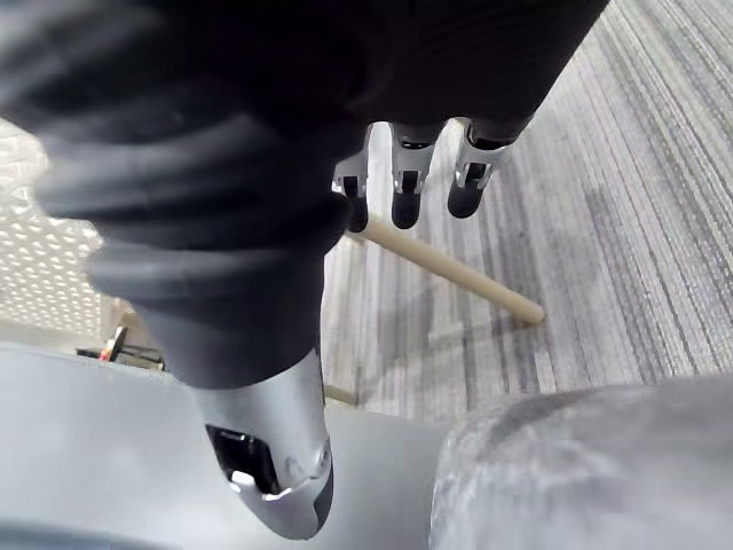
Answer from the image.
how much farther is the spot at 545,350 compared to the spot at 86,471
[a] 294 millimeters [b] 619 millimeters

[a] 294 millimeters

Measure how far the spot at 430,384 and the spot at 543,164 are from each other.
[a] 1607 millimeters [b] 767 millimeters [c] 175 millimeters [d] 366 millimeters

[d] 366 millimeters

Check whether the spot at 38,501 lies at a greater depth than the spot at 591,108.
[a] Yes [b] No

[b] No

How far back from the lens is the spot at 430,384?
[a] 546 millimeters [b] 781 millimeters

[a] 546 millimeters

the spot at 123,62 vs the spot at 543,164, which is further away
[a] the spot at 123,62 [b] the spot at 543,164

[b] the spot at 543,164

